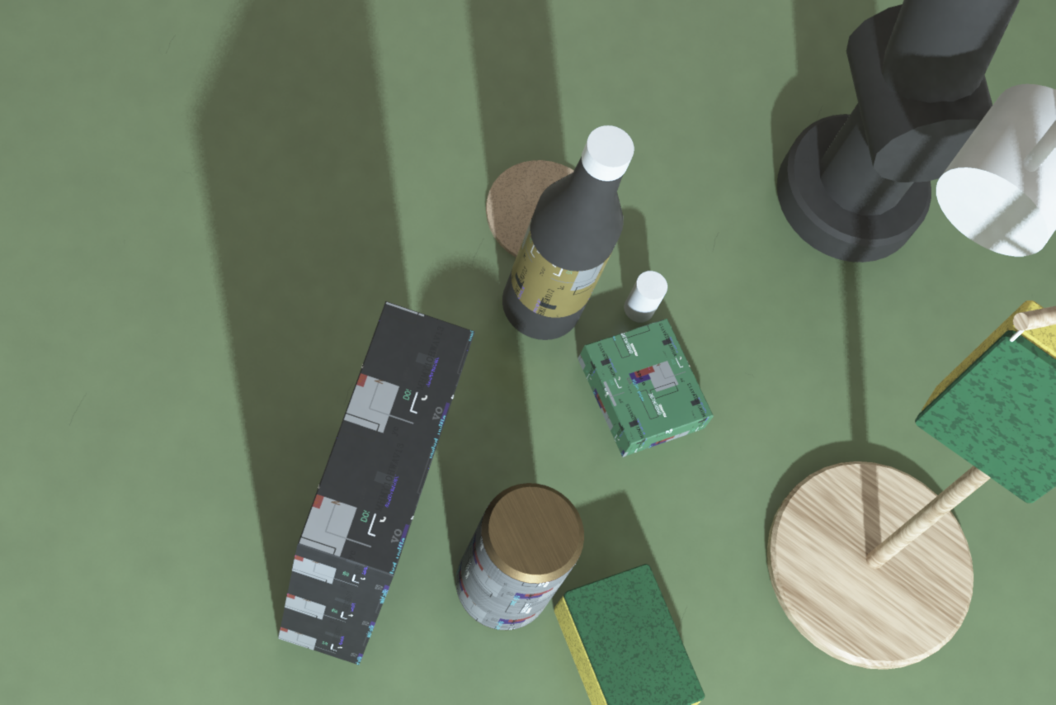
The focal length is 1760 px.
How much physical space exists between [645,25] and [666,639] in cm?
52.1

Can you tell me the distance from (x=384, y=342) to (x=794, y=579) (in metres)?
0.376

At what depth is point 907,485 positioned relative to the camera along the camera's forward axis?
4.215ft

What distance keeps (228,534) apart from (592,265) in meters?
0.307

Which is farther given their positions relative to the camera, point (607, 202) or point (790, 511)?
point (790, 511)

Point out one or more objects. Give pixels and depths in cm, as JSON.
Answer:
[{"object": "sponge", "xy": [1002, 409], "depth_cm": 80.7}, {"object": "cylinder", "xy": [645, 296], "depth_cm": 127.8}]

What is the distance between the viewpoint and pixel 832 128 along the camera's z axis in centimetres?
137.5

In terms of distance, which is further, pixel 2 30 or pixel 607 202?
pixel 2 30

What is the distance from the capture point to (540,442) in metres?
1.261

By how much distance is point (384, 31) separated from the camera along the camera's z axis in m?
1.378

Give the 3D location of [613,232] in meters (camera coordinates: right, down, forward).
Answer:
(0.057, -0.080, 1.169)

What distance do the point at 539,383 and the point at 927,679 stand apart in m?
0.347

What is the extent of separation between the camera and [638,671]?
1.164 metres

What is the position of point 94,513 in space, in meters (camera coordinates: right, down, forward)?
(-0.292, 0.109, 1.182)

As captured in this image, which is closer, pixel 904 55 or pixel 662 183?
pixel 904 55

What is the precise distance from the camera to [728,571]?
1.247m

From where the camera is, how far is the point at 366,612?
1.061 meters

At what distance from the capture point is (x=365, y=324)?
1274 millimetres
